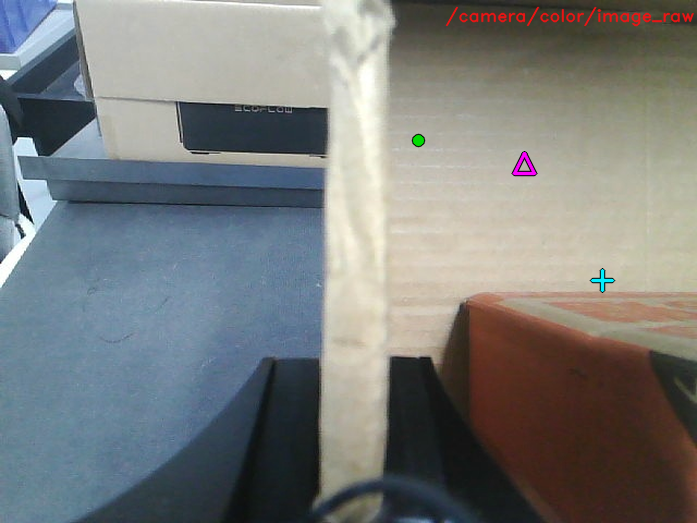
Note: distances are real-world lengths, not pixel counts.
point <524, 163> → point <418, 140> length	0.052 m.
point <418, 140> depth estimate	0.247 m.
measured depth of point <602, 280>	0.259 m.
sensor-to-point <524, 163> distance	0.254 m.
